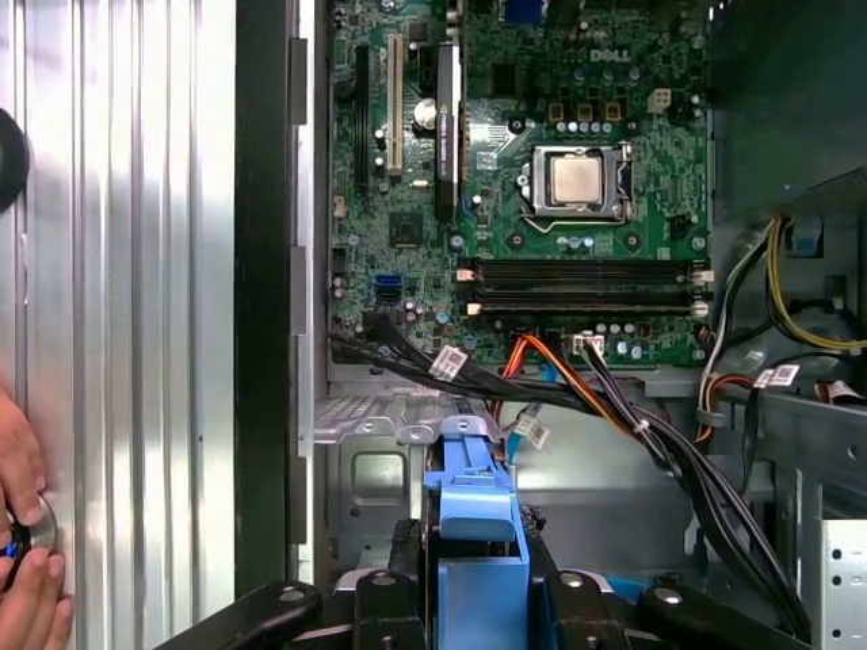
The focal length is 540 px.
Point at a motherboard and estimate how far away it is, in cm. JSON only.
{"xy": [519, 149], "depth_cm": 34.7}
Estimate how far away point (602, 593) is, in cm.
10.6
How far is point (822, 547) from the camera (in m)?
0.201
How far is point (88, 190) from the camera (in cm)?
36.2
